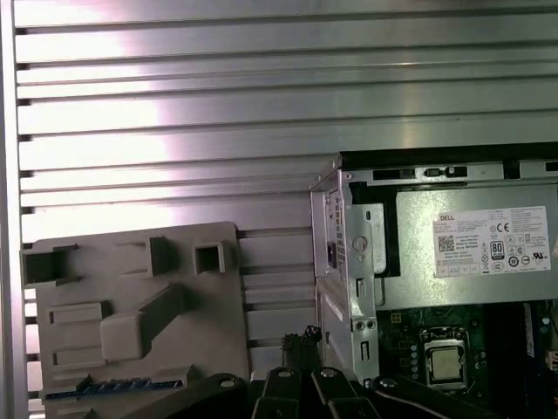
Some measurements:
closer to camera (pixel (387, 323) vs pixel (335, 378))	pixel (335, 378)
pixel (314, 365) observed depth	5.3 in
Euclidean distance pixel (335, 378) to pixel (385, 315)	10.8 in
pixel (387, 323) to pixel (297, 104) dist	10.0 in
